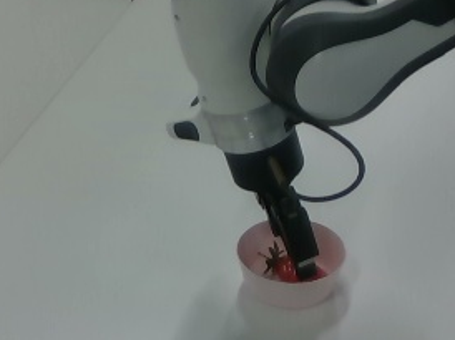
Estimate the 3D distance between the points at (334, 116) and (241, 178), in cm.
18.3
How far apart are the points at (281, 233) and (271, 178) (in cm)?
6.8
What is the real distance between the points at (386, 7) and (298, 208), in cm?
27.6
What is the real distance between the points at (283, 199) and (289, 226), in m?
0.033
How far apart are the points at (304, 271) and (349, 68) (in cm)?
29.5
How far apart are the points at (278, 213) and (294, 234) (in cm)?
2.9
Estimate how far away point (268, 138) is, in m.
0.952
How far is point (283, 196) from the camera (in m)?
1.001
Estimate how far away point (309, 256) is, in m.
1.009
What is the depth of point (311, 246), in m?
1.002
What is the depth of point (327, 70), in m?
0.802
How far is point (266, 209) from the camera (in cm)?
102.7
